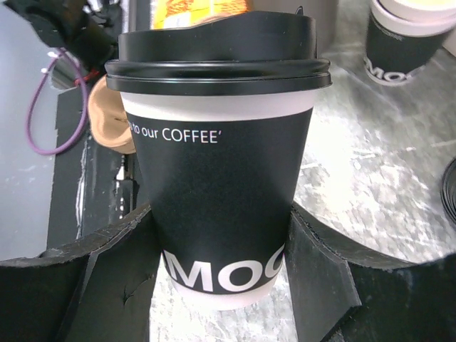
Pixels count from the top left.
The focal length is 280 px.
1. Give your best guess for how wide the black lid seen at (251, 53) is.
To fit around the black lid seen at (251, 53), the fingers should spread 0.020m.
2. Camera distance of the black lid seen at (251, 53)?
The distance from the camera to the black lid seen at (251, 53) is 0.081m.
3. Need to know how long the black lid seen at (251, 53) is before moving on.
The overall length of the black lid seen at (251, 53) works out to 0.071m.
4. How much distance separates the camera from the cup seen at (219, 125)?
The camera depth at the cup seen at (219, 125) is 0.085m.
